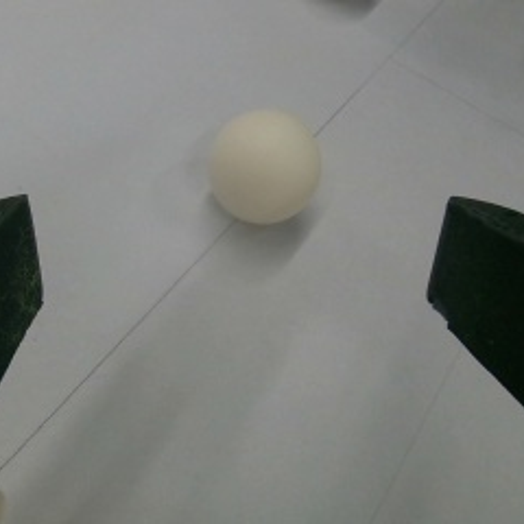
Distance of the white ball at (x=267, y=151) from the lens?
Depth: 15.2 cm.
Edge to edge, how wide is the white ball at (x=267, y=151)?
I'd estimate 3.7 cm.
